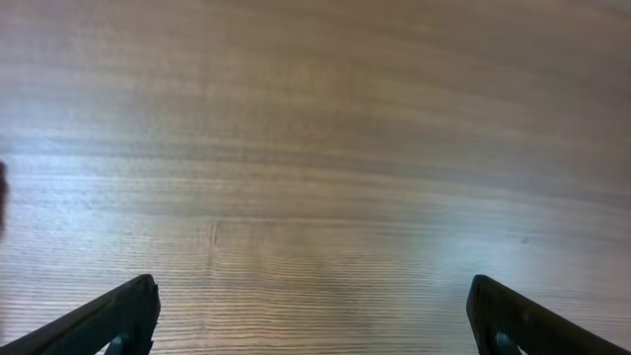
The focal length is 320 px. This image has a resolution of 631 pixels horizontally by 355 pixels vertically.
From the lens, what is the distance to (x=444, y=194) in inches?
11.71

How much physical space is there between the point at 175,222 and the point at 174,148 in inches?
2.28

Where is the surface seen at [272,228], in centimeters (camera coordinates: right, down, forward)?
(-3.5, 4.1, 25.9)

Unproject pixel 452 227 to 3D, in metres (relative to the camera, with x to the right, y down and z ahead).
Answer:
(0.126, 0.045, 0.295)

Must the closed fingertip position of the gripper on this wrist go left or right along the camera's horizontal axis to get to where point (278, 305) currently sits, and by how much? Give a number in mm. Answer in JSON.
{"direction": "left", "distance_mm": 29}

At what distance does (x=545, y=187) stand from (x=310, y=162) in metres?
0.247

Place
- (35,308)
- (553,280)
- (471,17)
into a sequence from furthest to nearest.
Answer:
1. (471,17)
2. (553,280)
3. (35,308)

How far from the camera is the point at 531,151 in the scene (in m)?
0.327

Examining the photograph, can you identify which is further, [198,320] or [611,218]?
[611,218]

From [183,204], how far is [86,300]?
0.303 feet

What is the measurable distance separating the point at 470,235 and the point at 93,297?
12.33 inches

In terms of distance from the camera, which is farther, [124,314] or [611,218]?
[611,218]

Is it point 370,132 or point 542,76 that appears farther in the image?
point 542,76

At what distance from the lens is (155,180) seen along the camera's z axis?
0.245 metres

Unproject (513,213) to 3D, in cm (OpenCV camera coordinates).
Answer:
(19.3, 3.5, 31.1)

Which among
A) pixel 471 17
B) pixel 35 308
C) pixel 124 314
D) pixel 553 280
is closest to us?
pixel 124 314

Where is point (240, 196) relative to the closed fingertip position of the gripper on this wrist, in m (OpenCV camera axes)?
(-0.060, -0.019, 0.162)

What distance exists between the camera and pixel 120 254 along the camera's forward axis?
0.233m

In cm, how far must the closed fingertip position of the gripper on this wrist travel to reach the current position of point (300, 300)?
17.4

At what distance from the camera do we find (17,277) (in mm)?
217

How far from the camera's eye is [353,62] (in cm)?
29.6

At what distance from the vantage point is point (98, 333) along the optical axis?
0.070 metres

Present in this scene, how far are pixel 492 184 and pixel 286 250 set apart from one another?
0.209m

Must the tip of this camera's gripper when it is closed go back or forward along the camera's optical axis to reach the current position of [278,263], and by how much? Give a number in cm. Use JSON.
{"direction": "forward", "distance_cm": 16.1}

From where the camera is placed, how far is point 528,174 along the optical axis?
0.322 metres

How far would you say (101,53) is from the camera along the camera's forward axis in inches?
9.79

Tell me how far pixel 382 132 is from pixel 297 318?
17.4cm
